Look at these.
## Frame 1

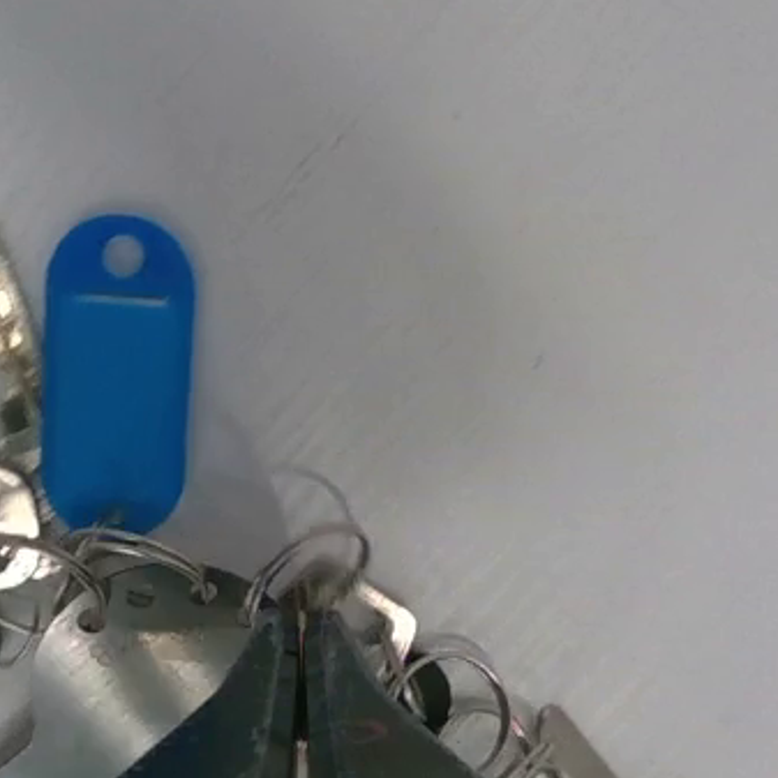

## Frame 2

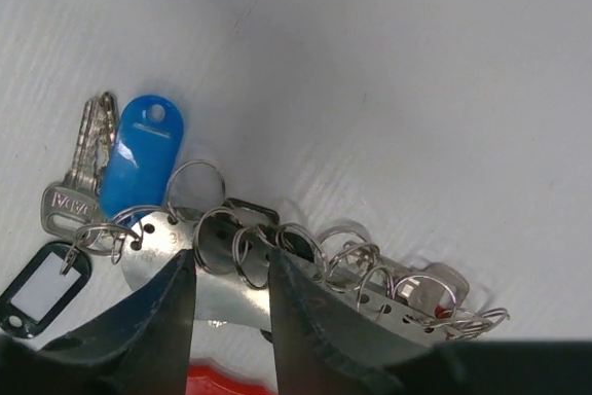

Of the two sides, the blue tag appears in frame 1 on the left.
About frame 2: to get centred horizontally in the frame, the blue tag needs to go right.
